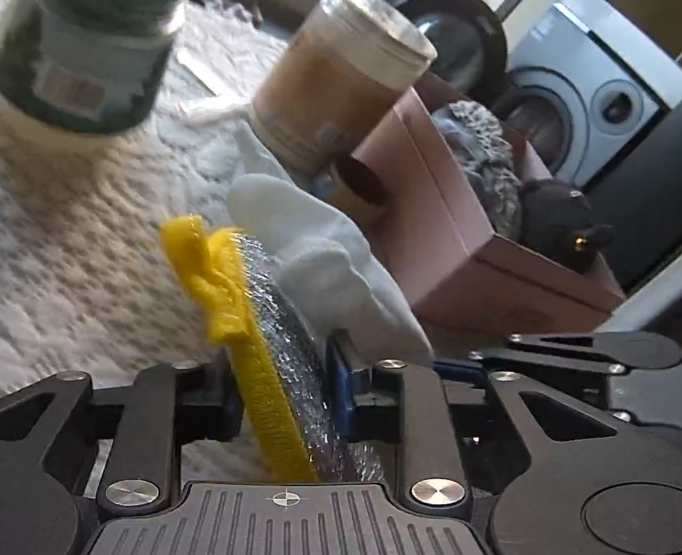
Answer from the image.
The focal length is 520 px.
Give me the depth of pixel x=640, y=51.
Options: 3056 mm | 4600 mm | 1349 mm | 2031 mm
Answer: 1349 mm
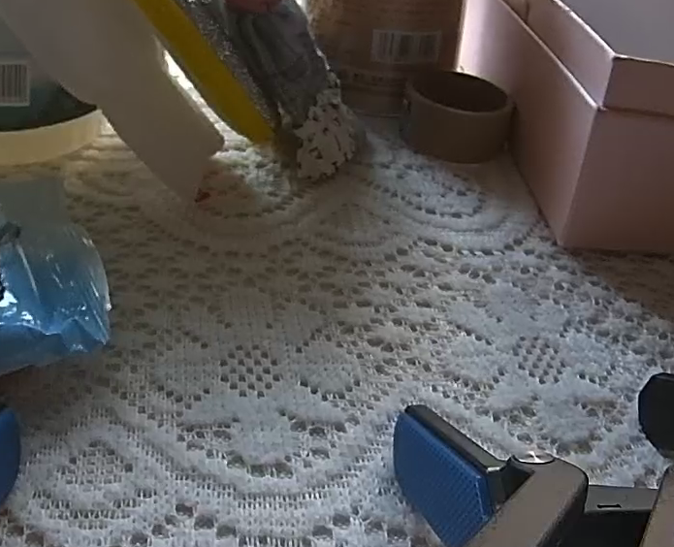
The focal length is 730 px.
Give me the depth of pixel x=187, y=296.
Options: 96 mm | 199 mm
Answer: 199 mm
